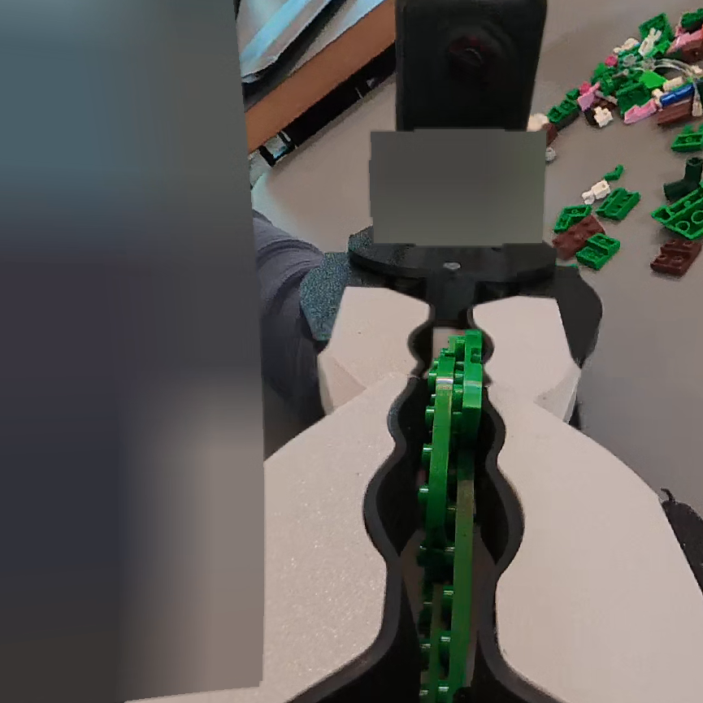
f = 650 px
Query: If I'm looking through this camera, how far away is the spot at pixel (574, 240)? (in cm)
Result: Around 32.6 centimetres.
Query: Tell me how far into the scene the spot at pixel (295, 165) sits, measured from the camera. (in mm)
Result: Maybe 653 millimetres.
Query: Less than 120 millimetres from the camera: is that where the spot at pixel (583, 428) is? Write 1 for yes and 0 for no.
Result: 0
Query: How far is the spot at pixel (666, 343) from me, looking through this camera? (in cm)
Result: The camera is 25.7 centimetres from the spot at pixel (666, 343).
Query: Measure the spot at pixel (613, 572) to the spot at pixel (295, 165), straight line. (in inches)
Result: Just about 24.2 inches.
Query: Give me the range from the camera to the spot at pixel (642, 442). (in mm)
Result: About 234 millimetres.
